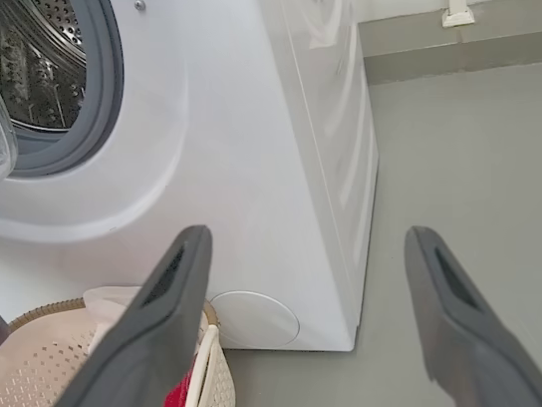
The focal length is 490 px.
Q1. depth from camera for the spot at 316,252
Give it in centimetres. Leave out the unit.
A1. 47.1

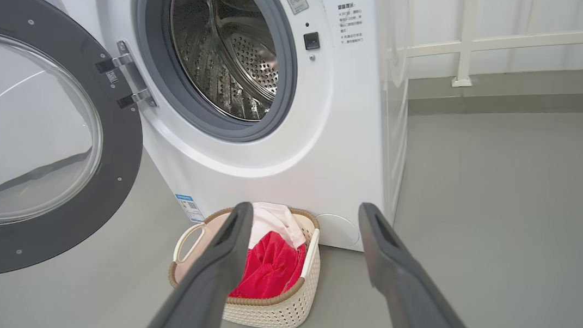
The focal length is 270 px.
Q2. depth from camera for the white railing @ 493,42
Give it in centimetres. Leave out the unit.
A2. 95.0

